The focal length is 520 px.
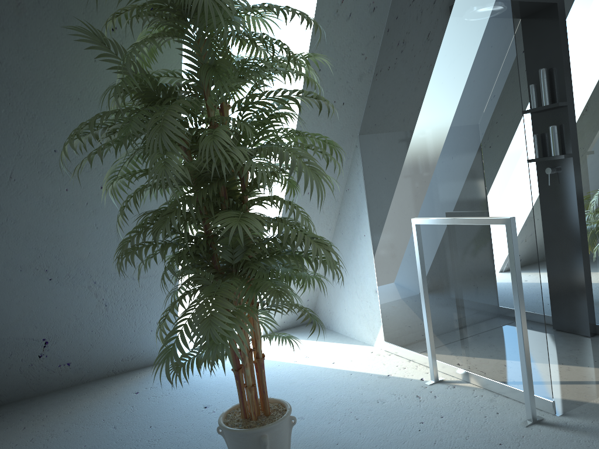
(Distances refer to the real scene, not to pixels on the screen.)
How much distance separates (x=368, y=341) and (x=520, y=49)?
82.5 inches

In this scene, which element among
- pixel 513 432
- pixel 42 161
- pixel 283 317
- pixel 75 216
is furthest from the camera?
pixel 283 317

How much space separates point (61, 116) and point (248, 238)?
1.14 m

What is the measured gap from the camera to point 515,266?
209cm

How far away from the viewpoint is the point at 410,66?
2.66m

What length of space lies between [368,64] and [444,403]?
1823mm

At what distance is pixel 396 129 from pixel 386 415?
1.48m

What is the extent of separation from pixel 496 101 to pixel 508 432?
1.37 metres

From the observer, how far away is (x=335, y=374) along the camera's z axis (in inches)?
118

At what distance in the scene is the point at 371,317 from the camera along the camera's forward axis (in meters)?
3.37

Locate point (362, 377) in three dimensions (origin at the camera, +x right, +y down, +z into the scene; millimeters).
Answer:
(350, 855, 2887)

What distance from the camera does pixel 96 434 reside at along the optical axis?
262 cm

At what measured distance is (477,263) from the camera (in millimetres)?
2458

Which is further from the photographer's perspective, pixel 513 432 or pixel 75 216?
pixel 75 216

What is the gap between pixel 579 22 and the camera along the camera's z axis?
2865 mm

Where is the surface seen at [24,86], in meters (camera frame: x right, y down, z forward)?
(-1.16, -0.59, 2.20)

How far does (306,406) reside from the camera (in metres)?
2.62

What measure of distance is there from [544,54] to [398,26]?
0.97 metres

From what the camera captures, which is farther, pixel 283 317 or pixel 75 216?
pixel 283 317

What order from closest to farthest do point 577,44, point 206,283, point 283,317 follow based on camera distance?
point 206,283 < point 577,44 < point 283,317

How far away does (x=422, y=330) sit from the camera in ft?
9.55

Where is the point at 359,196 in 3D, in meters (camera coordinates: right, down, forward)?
(0.38, -0.18, 3.28)
